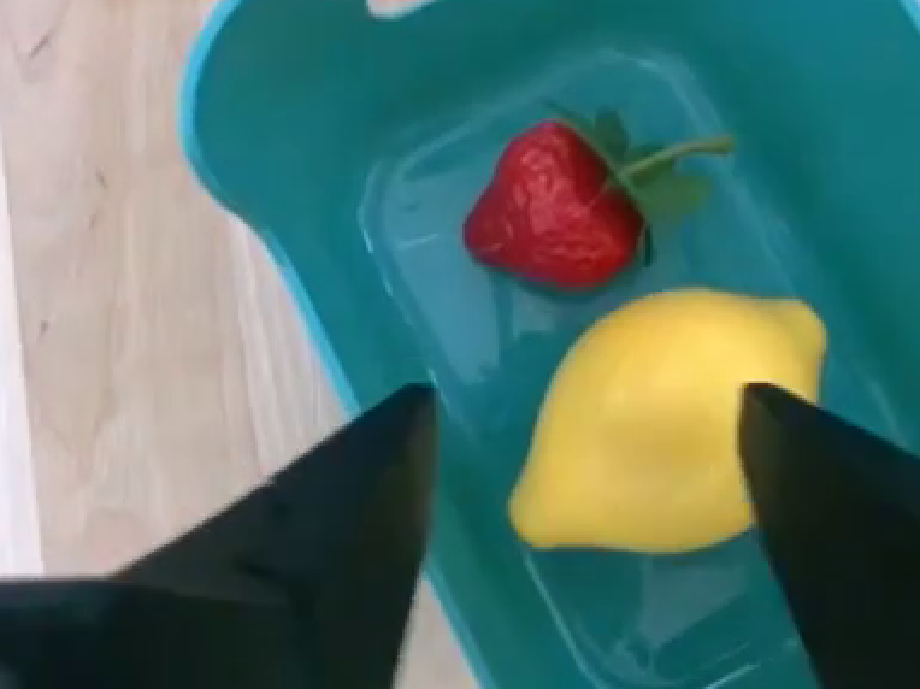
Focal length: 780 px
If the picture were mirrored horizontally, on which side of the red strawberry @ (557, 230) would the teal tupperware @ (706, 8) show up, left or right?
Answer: Left.
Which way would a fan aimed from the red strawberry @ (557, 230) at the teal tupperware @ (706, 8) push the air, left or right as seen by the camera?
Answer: Right.
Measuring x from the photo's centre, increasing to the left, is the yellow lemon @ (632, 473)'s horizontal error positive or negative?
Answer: Negative.
